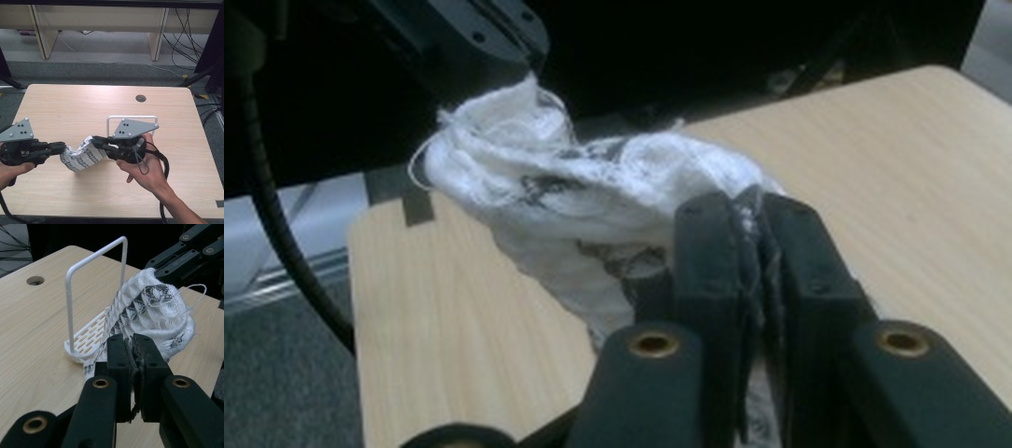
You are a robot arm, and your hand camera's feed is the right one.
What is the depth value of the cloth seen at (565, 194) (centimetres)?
Around 11.0cm.

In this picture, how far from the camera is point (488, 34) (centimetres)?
Estimated at 13.5cm.

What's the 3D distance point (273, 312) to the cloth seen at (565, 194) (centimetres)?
Looks like 131.4cm.

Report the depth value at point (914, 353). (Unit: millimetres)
Point (914, 353) sits about 64mm away.

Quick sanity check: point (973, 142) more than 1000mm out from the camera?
no

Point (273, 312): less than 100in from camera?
yes

